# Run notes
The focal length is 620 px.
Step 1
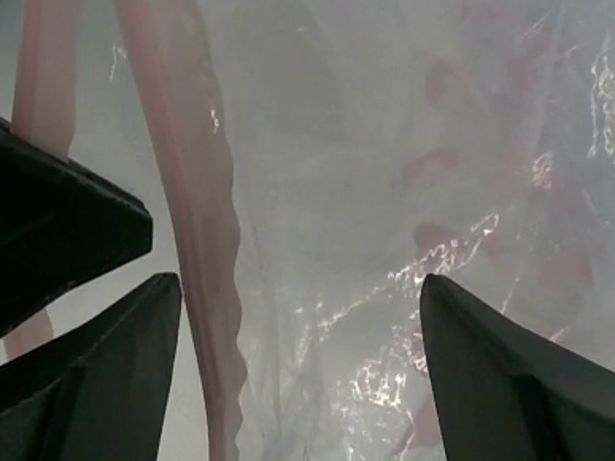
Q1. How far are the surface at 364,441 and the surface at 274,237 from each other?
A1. 12.2 centimetres

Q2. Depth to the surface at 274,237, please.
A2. 33.8 centimetres

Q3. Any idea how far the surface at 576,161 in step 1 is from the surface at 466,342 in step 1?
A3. 25.3 centimetres

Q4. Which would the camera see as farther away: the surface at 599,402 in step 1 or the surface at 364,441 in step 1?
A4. the surface at 364,441 in step 1

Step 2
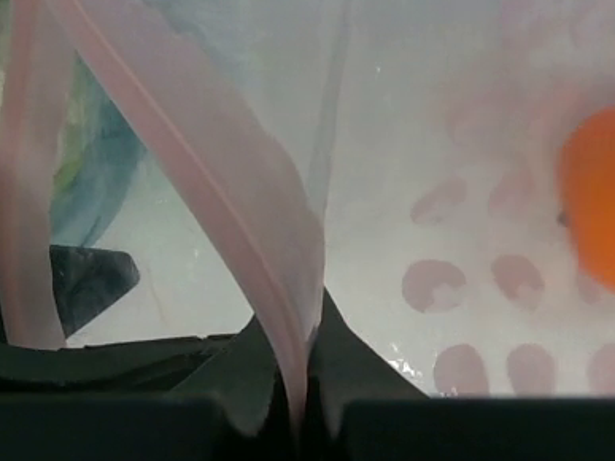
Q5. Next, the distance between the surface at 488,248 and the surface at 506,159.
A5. 4.4 centimetres

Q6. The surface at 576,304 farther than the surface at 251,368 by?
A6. 20.7 centimetres

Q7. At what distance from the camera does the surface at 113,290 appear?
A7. 21.6 centimetres

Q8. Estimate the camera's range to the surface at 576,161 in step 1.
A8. 33.1 centimetres

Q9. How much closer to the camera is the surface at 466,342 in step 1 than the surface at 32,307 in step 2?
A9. 8.2 centimetres

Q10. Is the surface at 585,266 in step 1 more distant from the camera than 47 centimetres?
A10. no

